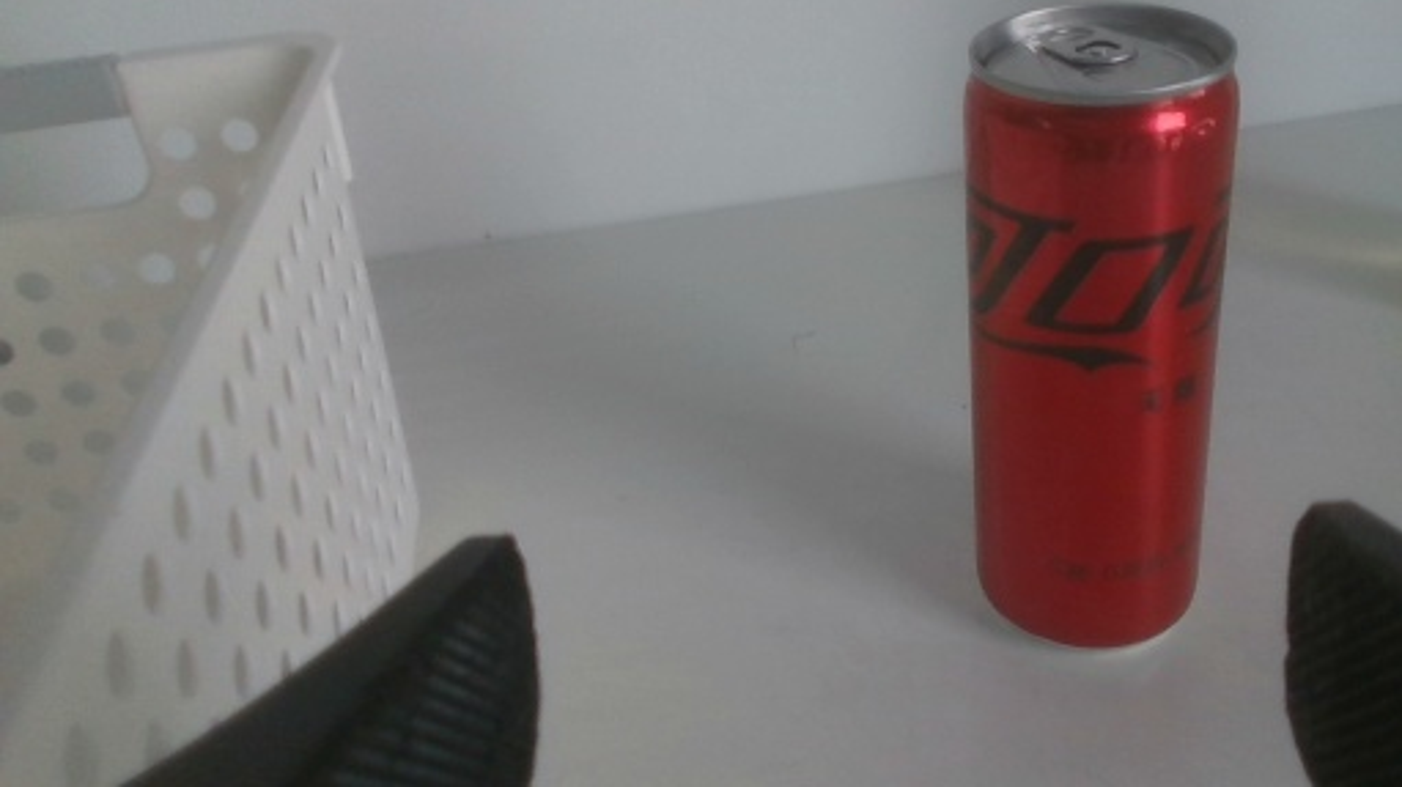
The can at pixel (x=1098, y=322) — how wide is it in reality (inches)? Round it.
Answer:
2
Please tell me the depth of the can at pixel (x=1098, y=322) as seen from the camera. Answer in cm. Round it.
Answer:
25
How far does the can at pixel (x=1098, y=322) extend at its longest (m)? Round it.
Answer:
0.16
